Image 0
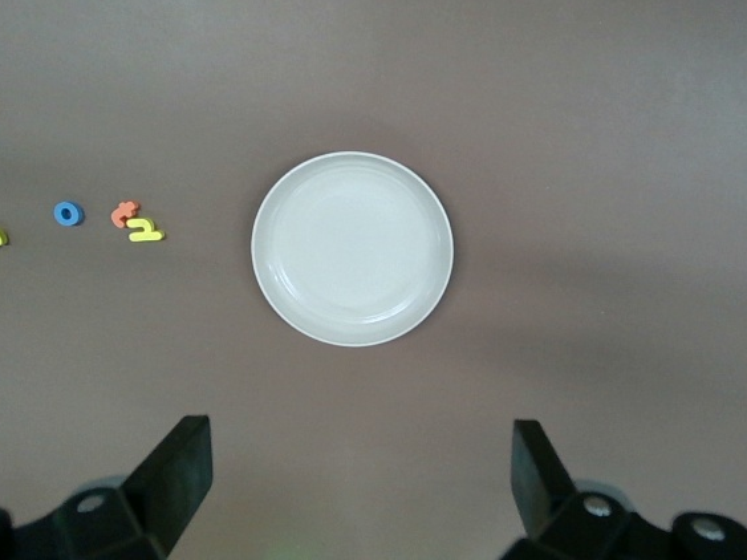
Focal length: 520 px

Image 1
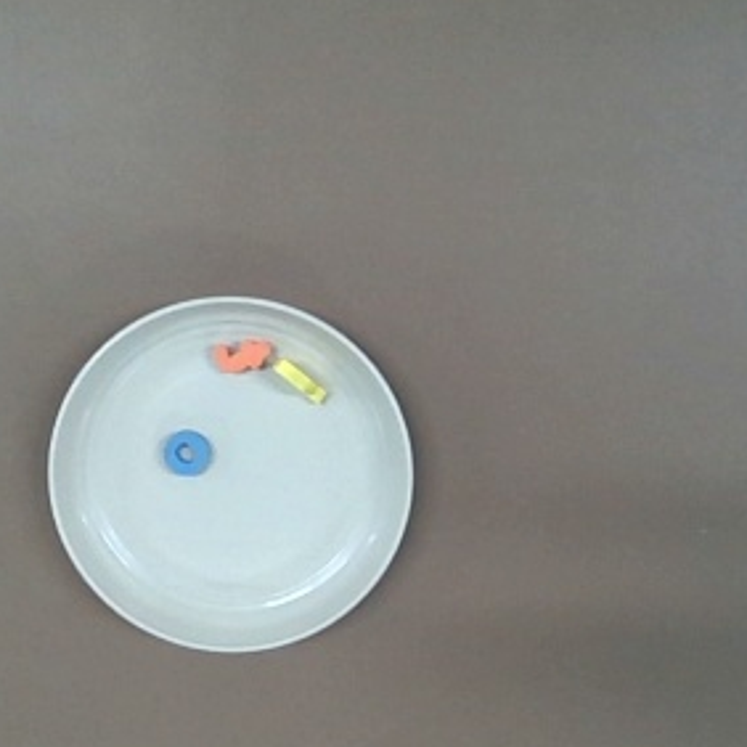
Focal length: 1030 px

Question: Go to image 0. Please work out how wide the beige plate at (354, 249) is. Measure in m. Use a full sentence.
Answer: Edge to edge, the beige plate at (354, 249) spans 0.200 meters.

